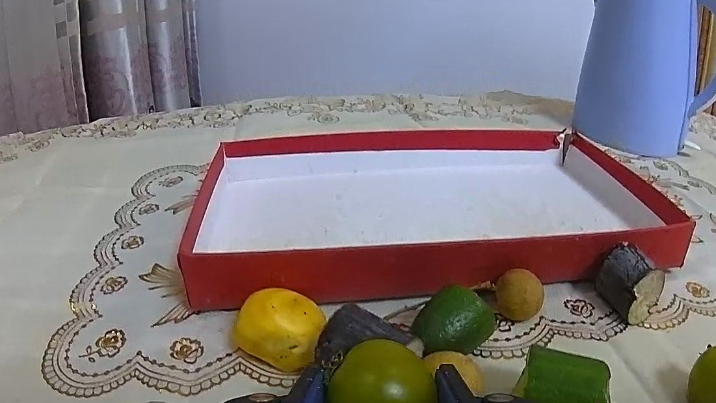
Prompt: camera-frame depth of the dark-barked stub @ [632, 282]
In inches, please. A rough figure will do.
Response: The dark-barked stub @ [632, 282] sits about 9 in away.

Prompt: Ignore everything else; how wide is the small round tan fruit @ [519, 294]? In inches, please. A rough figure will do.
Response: I'd say 1 in.

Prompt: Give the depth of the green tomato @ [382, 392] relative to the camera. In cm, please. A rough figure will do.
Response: Close to 13 cm.

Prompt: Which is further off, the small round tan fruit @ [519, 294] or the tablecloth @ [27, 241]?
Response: The tablecloth is farther.

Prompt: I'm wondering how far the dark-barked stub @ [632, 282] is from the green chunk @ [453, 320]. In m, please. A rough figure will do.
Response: 0.11 m or so.

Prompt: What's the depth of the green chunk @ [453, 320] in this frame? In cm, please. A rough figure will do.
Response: Roughly 21 cm.

